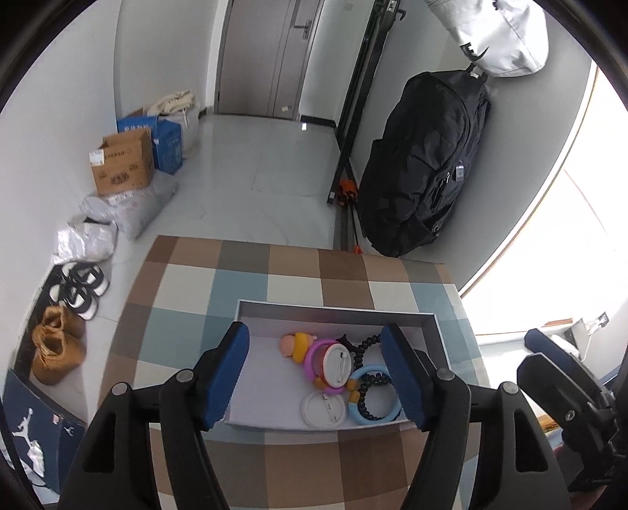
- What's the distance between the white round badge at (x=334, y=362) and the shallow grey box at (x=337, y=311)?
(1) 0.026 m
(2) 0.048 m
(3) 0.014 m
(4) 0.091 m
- 2
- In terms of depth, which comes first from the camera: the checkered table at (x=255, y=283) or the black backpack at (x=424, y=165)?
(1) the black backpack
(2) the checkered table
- 2
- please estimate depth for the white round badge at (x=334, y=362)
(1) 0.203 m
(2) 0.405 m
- 1
